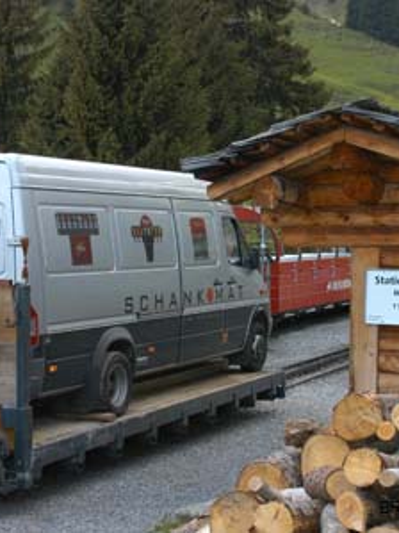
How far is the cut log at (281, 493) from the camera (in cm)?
658.2
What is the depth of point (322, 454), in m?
6.84
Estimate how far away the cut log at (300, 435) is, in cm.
783.6
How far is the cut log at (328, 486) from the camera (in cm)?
641.8
